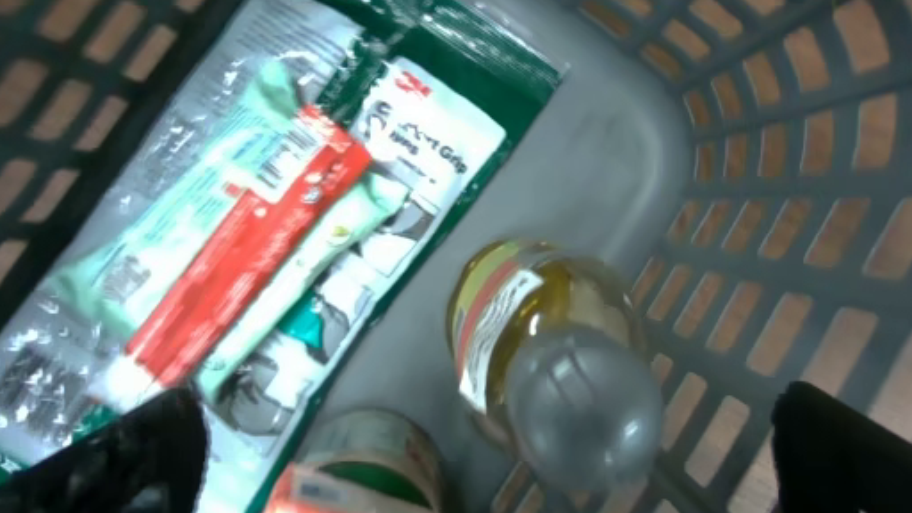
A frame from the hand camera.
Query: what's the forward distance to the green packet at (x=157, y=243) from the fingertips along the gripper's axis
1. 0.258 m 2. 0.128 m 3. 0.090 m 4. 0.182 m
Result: 2
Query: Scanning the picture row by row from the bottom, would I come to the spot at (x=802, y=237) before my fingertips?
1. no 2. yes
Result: 1
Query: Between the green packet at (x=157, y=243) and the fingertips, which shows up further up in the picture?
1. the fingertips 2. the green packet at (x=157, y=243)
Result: 2
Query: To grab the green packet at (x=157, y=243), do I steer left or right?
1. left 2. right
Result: 1
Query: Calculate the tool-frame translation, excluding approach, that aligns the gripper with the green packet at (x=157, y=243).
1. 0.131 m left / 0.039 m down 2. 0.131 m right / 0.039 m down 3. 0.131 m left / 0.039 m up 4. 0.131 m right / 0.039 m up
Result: 1
